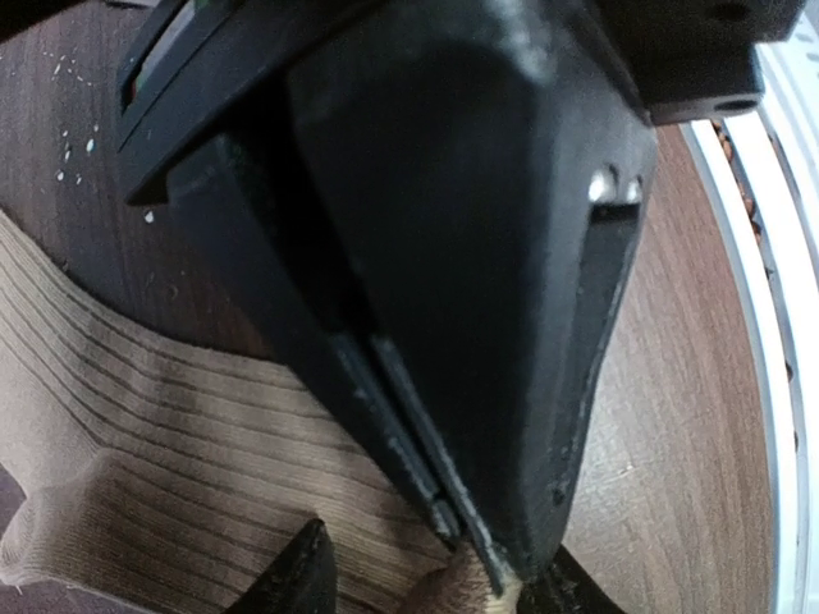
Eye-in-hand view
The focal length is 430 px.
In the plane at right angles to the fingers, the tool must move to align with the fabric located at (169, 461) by 71 millimetres left and 9 millimetres up.
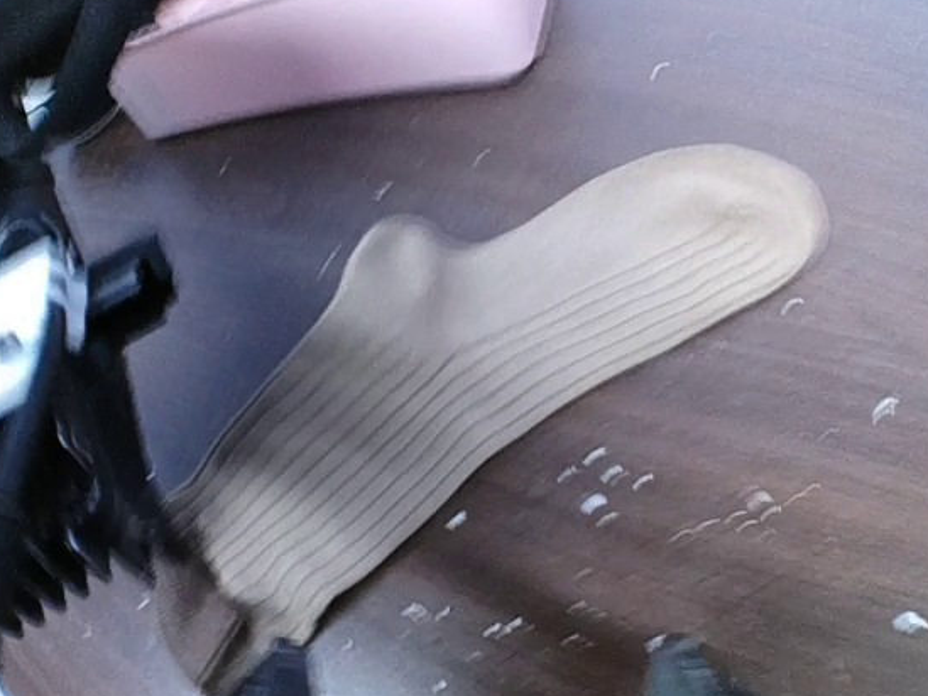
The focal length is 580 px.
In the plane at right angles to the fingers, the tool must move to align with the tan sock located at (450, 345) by 10 millimetres left and 12 millimetres up.
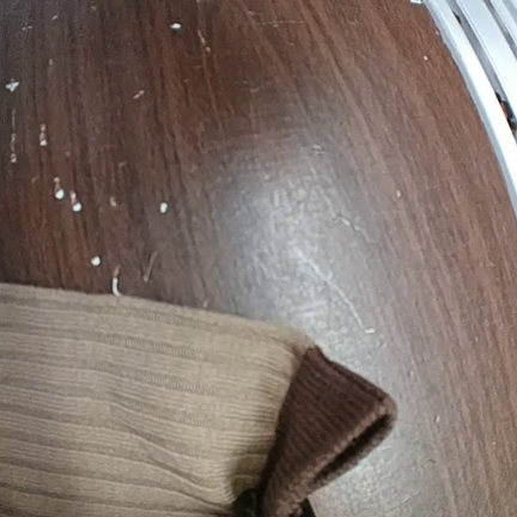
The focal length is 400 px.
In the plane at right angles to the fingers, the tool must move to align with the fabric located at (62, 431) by 51 millimetres left and 23 millimetres up.
